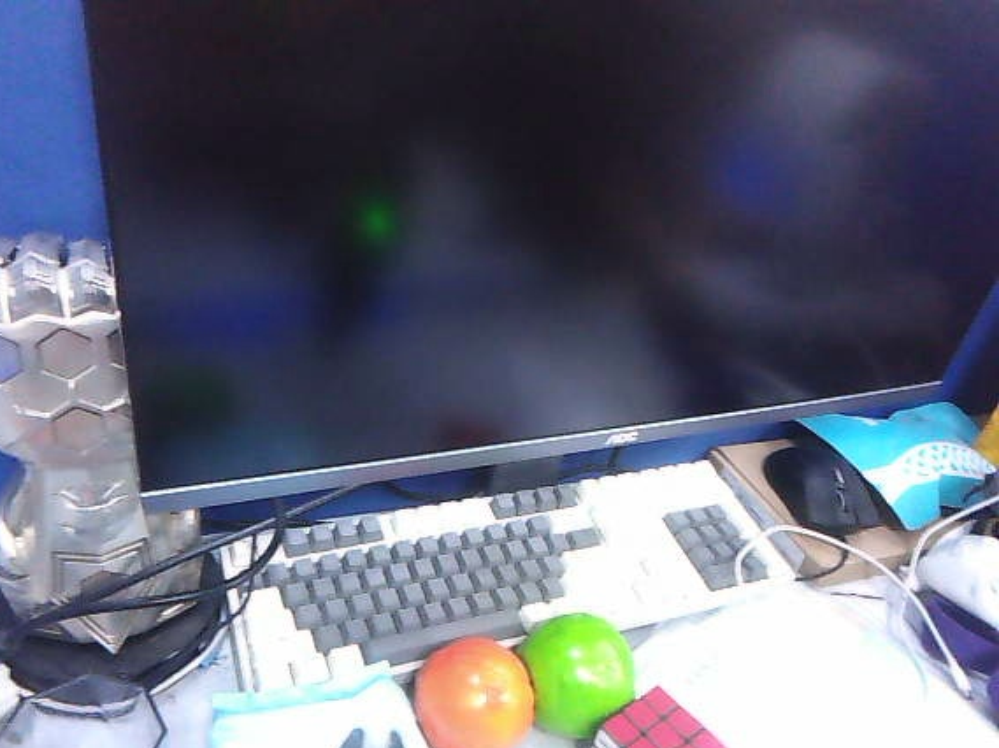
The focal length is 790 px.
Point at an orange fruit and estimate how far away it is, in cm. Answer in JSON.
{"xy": [473, 701], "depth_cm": 48.0}
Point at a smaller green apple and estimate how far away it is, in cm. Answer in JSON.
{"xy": [578, 671], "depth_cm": 50.3}
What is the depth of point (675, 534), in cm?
66.4
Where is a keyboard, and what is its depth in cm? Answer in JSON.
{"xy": [490, 569], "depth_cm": 60.1}
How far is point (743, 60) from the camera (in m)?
0.399
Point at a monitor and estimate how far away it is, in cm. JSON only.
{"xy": [543, 230], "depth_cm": 41.4}
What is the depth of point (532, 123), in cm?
37.6
